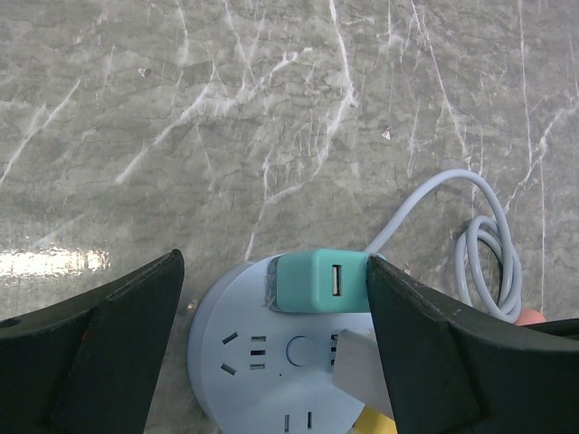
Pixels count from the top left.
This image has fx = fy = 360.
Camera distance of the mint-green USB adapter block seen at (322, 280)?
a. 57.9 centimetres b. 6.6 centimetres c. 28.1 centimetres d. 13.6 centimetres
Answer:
d
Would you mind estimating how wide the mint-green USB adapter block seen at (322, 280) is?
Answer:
2.4 centimetres
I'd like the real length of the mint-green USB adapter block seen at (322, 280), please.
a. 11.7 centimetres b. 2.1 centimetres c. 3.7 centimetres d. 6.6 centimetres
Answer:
c
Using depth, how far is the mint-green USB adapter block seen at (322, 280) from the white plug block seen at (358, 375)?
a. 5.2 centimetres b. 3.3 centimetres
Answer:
a
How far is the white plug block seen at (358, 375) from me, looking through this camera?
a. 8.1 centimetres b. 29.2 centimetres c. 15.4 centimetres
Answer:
c
